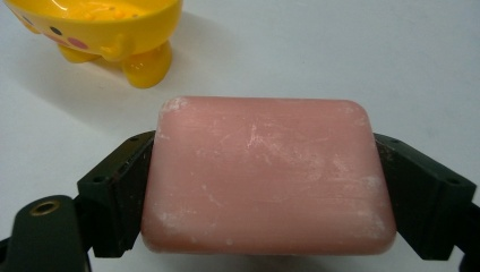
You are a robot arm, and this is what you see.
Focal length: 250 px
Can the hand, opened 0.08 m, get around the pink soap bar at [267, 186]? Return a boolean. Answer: true
